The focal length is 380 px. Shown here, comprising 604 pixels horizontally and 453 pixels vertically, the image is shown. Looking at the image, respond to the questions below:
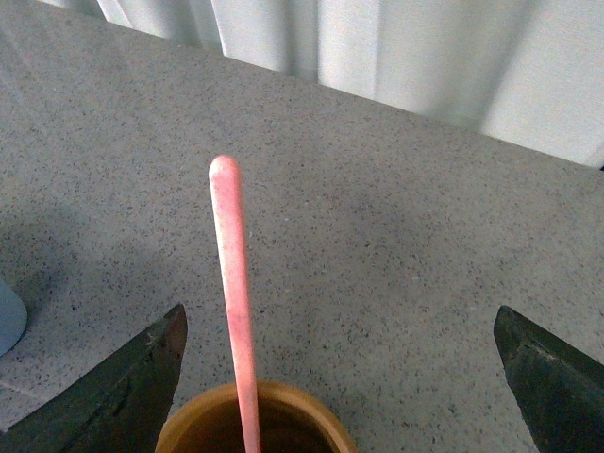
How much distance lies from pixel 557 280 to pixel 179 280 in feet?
0.995

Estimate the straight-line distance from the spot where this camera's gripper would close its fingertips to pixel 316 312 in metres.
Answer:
0.192

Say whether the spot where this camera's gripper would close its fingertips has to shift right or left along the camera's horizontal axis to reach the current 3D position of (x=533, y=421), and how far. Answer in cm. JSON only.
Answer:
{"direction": "right", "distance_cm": 4.5}

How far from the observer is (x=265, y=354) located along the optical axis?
0.272 metres

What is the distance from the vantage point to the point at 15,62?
0.474 meters

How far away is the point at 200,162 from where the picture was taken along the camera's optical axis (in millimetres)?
373

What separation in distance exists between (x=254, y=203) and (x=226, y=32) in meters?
0.228

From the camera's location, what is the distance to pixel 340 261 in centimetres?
31.1

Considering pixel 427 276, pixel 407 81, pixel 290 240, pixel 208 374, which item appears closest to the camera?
pixel 208 374

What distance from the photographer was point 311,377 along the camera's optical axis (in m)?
0.263

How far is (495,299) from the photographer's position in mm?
290

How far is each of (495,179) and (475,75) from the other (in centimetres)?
10.8

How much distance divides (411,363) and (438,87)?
279mm

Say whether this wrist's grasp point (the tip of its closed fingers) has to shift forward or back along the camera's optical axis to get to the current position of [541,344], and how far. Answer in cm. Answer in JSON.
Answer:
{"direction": "back", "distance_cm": 1.8}

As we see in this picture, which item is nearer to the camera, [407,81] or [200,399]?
[200,399]

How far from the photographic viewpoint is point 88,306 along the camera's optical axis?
0.296 metres

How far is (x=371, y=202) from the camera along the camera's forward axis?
34.1cm

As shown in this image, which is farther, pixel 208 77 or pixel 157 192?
pixel 208 77

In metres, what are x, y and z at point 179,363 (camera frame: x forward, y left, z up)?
(0.094, 0.031, -0.033)

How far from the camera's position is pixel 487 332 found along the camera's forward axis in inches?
10.89

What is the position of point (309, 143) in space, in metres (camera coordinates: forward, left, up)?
(0.382, -0.007, 0.089)

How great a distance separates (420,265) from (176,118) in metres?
0.297

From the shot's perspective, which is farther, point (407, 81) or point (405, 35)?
point (407, 81)

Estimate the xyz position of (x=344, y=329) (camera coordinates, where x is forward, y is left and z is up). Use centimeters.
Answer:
(28.0, -3.2, -7.3)

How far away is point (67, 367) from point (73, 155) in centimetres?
22.2

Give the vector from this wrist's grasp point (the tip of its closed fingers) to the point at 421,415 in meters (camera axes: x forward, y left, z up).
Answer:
(0.148, -0.072, -0.100)

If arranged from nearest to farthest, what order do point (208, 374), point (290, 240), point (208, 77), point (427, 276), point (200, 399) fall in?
point (200, 399) < point (208, 374) < point (427, 276) < point (290, 240) < point (208, 77)
